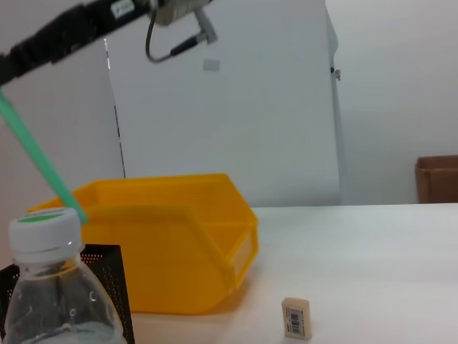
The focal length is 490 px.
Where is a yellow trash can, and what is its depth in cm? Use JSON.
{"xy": [186, 241], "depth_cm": 46.8}
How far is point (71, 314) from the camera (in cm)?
22.6
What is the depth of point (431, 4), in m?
2.49
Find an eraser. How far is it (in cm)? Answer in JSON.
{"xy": [296, 317], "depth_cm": 42.8}
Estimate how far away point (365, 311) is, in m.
0.46
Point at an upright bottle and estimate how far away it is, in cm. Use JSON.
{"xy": [47, 279], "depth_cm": 22.7}
